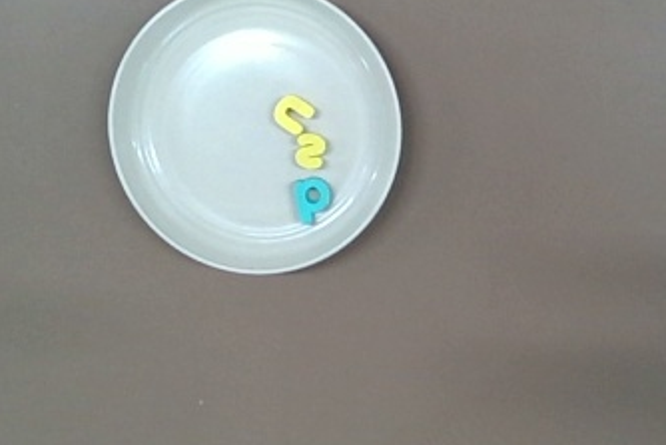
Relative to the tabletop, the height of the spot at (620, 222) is 0.0 cm.
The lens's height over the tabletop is 54.2 cm.
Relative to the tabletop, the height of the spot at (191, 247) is 1.9 cm.
